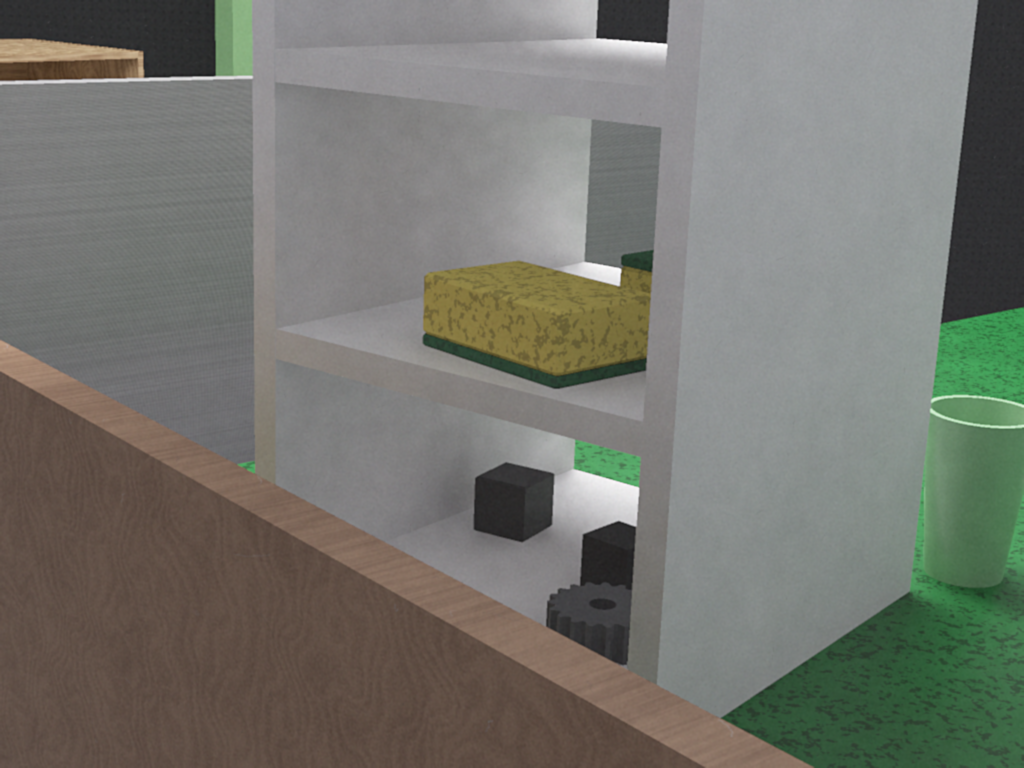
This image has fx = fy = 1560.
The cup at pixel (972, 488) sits 885 mm from the camera.
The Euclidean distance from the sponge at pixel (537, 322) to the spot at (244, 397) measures 640 mm.
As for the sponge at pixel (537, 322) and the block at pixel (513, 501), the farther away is the block.
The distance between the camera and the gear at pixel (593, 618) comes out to 755 mm.
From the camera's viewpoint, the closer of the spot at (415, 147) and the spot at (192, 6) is the spot at (415, 147).
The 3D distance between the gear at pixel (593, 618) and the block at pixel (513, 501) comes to 156 mm.
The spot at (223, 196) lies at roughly 1244 mm from the camera.
